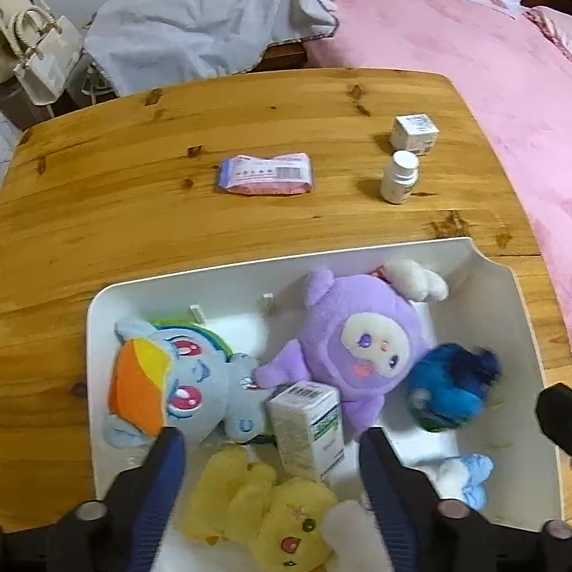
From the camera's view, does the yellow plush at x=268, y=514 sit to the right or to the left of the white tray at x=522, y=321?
left

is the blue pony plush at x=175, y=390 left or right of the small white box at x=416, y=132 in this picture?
left

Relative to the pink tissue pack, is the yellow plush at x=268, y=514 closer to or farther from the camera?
closer

